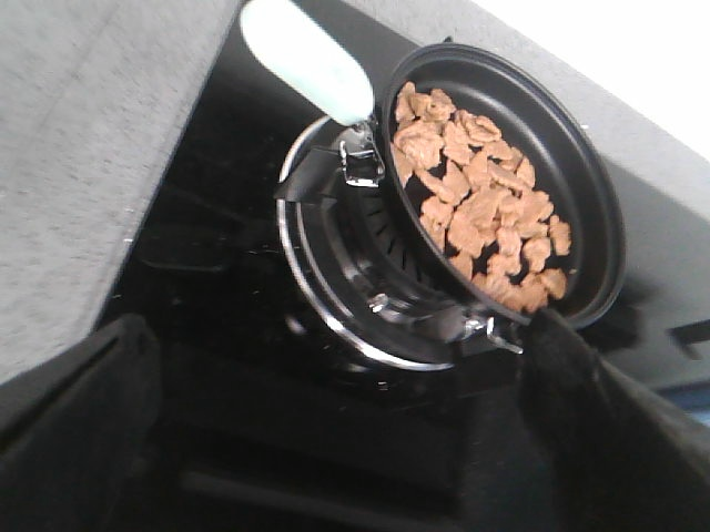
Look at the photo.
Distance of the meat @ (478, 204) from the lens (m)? approximately 0.285 m
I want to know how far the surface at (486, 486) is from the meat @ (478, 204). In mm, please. approximately 160 mm
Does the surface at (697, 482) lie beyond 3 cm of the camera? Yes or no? yes
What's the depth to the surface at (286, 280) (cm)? approximately 29.3 cm
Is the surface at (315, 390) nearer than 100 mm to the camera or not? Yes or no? no
